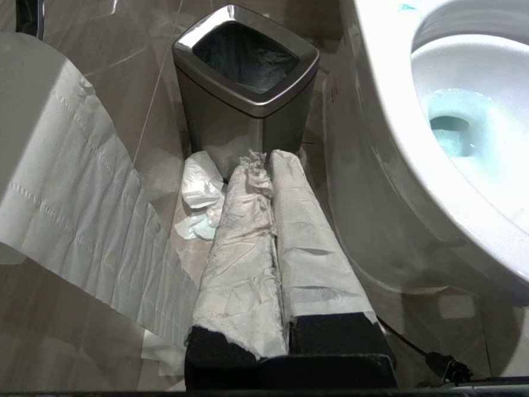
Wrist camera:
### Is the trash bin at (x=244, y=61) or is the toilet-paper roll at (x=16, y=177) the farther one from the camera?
trash bin

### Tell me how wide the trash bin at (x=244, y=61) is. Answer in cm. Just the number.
25.7

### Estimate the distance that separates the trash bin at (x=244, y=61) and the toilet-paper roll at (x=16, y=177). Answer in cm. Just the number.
64.4

